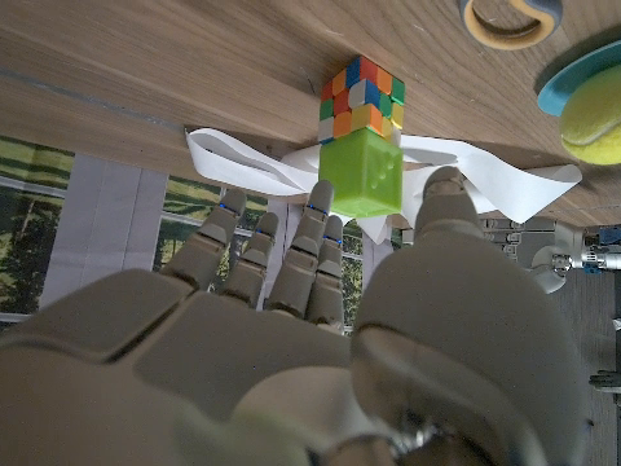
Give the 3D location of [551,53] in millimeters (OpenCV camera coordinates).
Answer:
(181, -124, 211)

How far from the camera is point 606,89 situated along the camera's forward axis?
19.9 cm

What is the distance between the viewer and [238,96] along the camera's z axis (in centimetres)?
30.9

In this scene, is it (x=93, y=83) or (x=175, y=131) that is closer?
(x=93, y=83)

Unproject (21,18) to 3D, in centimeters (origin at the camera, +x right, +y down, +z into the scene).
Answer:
(-22.1, -15.1, 23.7)

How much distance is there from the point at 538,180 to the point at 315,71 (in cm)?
31.6

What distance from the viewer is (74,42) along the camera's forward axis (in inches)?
10.12

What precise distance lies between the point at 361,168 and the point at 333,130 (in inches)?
1.94

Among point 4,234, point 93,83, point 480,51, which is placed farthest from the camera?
point 4,234

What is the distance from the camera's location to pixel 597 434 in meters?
1.451

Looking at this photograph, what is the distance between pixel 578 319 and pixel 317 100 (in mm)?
2109

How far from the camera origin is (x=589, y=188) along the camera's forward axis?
479 millimetres

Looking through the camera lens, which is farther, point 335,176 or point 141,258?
point 141,258

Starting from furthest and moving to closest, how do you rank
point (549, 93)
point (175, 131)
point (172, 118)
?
point (175, 131) → point (172, 118) → point (549, 93)

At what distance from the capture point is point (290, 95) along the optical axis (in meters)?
0.297

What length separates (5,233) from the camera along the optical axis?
0.497 metres

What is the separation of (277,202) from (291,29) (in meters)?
0.561

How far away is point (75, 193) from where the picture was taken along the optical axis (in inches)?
21.57

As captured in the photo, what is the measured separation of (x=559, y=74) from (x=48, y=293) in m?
0.743

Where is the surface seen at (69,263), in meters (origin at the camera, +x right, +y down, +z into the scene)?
(-0.430, 0.051, 0.536)

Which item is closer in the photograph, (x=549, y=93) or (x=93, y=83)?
(x=549, y=93)

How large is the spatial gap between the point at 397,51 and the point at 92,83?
12.13 inches

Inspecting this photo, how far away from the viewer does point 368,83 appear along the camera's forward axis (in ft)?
0.761
